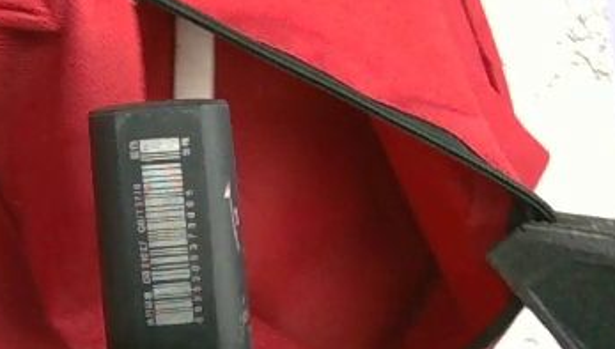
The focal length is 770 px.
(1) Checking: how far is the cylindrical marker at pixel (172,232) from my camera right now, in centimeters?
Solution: 12.8 centimeters
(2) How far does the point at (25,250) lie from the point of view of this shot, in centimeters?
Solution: 20.2 centimeters
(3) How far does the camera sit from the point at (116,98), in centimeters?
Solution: 16.8 centimeters
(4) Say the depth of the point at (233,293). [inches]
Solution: 5.2 inches
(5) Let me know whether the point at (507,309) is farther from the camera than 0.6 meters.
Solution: no
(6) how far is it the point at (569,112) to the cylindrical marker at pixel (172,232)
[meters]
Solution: 0.515 meters
